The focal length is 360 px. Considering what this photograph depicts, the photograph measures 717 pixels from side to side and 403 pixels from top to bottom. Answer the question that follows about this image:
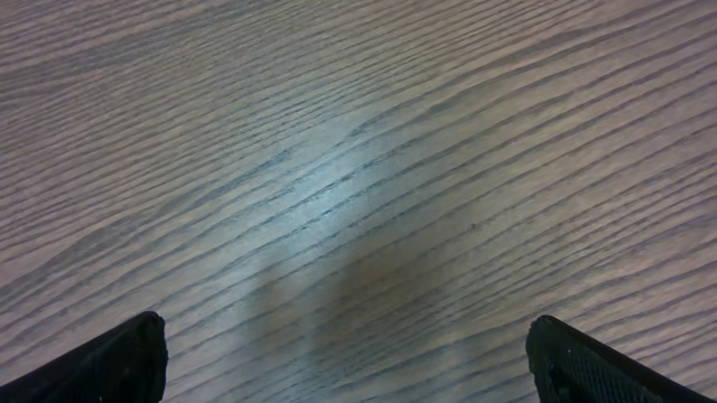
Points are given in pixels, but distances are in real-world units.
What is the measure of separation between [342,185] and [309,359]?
8.8 cm

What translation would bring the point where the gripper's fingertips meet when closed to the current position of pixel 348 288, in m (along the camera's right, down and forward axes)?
(-0.003, 0.009, 0.087)

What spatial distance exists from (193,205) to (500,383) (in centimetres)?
17.8

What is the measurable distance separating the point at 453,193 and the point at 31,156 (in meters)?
0.221

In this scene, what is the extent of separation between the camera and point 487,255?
0.183 metres

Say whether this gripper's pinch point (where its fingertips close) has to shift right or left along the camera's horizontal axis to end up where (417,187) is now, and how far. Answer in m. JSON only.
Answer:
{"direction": "right", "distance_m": 0.032}

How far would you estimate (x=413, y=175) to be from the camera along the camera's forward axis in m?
0.187

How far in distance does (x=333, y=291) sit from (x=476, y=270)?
7.3 centimetres

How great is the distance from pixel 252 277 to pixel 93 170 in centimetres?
10.1

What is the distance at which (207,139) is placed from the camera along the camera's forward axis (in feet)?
0.621

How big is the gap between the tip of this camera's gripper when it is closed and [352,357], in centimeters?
9.5

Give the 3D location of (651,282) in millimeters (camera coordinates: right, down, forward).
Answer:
(150, 42, 182)

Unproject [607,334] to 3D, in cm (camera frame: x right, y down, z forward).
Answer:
(12.6, 6.7, 18.0)

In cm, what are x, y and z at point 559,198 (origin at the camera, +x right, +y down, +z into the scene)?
(10.5, -0.1, 18.6)

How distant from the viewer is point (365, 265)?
18.3 cm

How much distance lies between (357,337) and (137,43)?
19.5 cm

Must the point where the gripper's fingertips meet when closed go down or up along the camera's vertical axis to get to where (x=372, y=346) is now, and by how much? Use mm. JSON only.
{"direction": "down", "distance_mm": 38}

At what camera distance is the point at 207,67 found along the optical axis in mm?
193

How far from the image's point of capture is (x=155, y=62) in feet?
0.635

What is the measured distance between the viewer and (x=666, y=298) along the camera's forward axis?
18.1 centimetres

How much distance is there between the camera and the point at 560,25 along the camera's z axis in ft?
0.637

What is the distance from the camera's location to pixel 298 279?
0.183m
